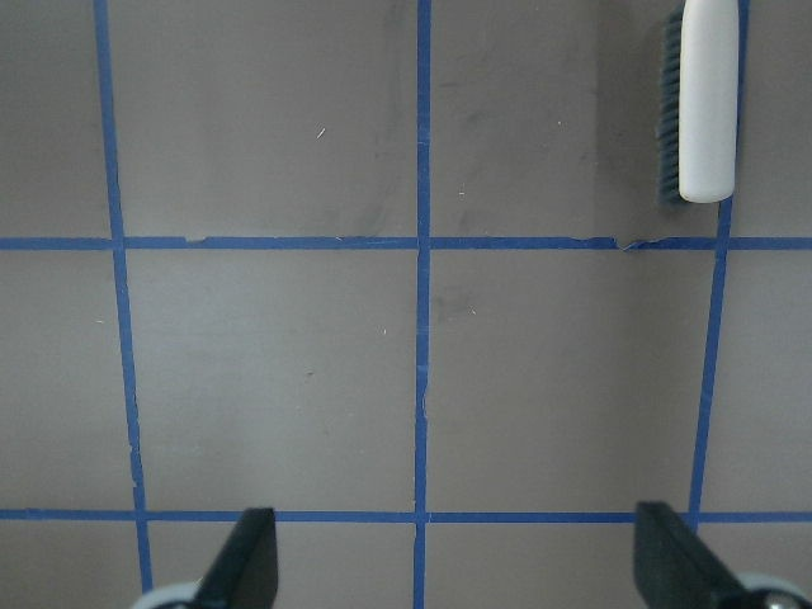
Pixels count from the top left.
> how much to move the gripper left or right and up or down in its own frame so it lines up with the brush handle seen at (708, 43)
18.0 cm right, 20.4 cm up
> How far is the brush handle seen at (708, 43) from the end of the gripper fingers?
36.6 cm
